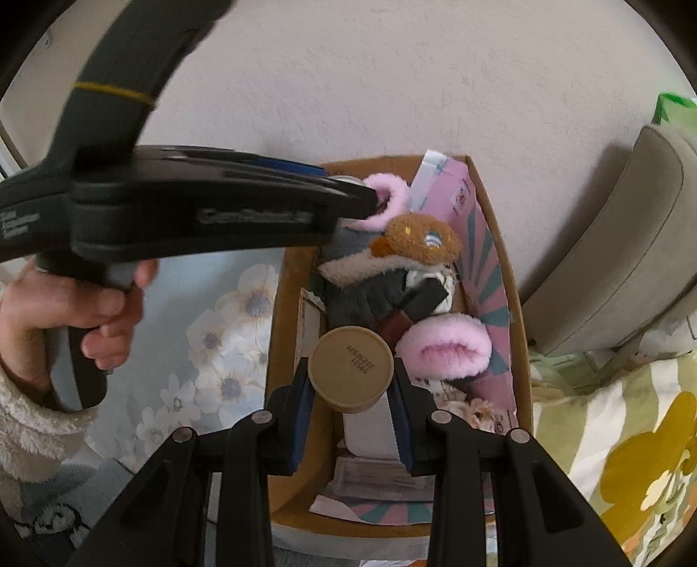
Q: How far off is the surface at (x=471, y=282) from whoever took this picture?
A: 0.23 m
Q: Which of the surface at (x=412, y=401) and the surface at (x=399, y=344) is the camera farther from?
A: The surface at (x=399, y=344)
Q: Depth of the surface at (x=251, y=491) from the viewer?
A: 0.05 m
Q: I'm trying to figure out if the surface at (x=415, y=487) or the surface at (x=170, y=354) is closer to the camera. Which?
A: The surface at (x=415, y=487)
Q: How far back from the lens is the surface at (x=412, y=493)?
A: 0.16 m
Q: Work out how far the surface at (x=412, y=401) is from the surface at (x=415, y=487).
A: 0.14 m
